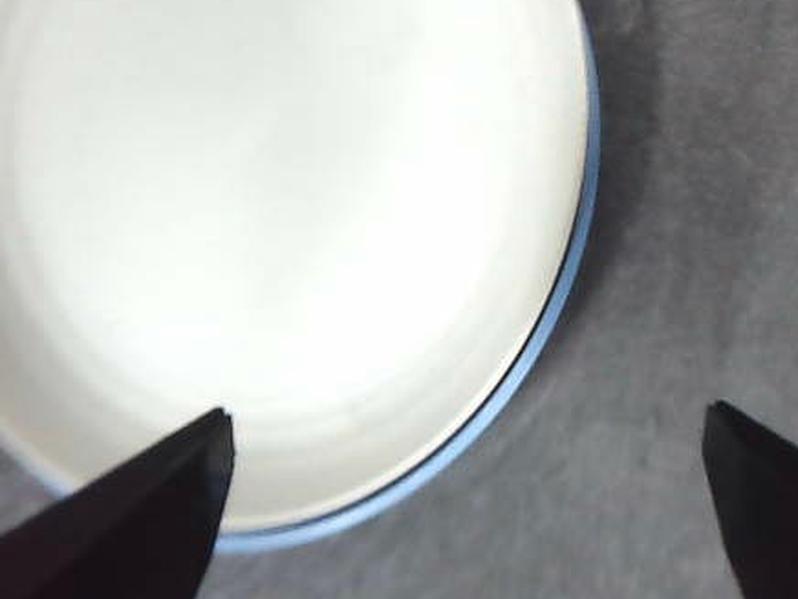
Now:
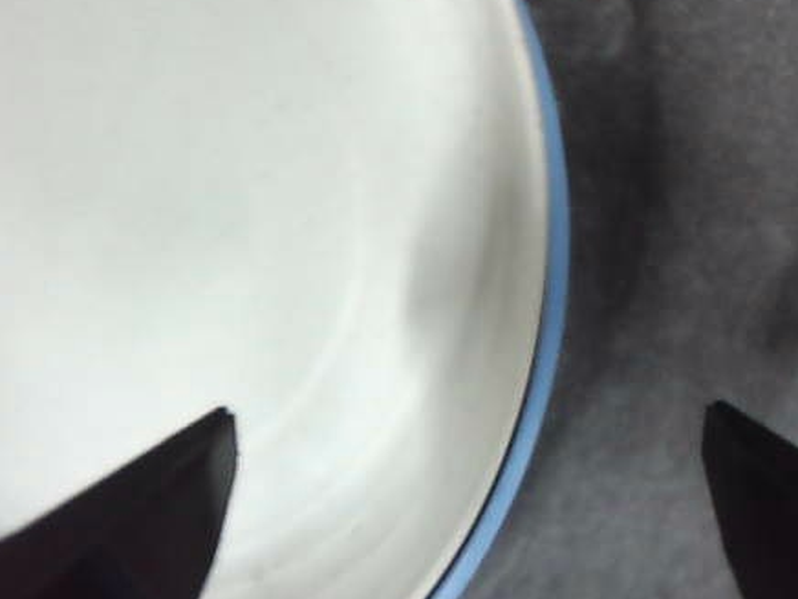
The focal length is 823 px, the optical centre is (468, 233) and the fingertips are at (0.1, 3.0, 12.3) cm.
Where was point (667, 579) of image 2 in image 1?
[660, 403]
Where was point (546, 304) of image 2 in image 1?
[579, 212]
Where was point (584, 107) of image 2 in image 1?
[606, 68]
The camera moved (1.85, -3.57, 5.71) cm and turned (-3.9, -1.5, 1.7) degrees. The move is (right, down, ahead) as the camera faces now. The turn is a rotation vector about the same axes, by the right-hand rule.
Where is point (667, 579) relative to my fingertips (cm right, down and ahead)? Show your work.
In image 1: (660, 403)
Lens distortion: small
Corrected for the turn = (660, 403) rotated by (3.9, 1.5, -1.7) degrees = (685, 340)
Parallax in y = 340 - 579 = -239 px
Pixels from centre = 340 - 233 = 107 px
Depth = (focal length * move down - pixels from centre * move ahead) / parallax = (823 * (-3.57) - 107 * 5.71) / (-239) = (-2938.11 - 610.97) / (-239) = -3549.08 / (-239) = 14.8 cm
Right of the camera = (x - centre x) * depth / focal length = (667 - 468) * 14.8 / 823 = 3.6 cm
Down from the camera = (y - centre y) * depth / focal length = (579 - 233) * 14.8 / 823 = 6.2 cm
Offset = (right, down, depth) - fingertips = (3.6, 6.2, 14.8) - (0.1, 3.0, 12.3) = (3.5, 3.2, 2.5) cm
Between the fingers? no
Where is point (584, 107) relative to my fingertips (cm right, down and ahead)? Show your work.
In image 1: (606, 68)
Lens distortion: small
Corrected for the turn = (606, 68) rotated by (3.9, 1.5, -1.7) degrees = (625, 3)
Parallax in y = 3 - 107 = -104 px
Pixels from centre = 3 - 233 = -230 px
Depth = (focal length * move down - pixels from centre * move ahead) / parallax = (823 * (-3.57) - (-230) * 5.71) / (-104) = (-2938.11 - (-1313.3)) / (-104) = -1624.81 / (-104) = 15.6 cm
Right of the camera = (x - centre x) * depth / focal length = (584 - 468) * 15.6 / 823 = 2.2 cm
Down from the camera = (y - centre y) * depth / focal length = (107 - 233) * 15.6 / 823 = -2.4 cm
Offset = (right, down, depth) - fingertips = (2.2, -2.4, 15.6) - (0.1, 3.0, 12.3) = (2.1, -5.4, 3.3) cm
Between the fingers? no
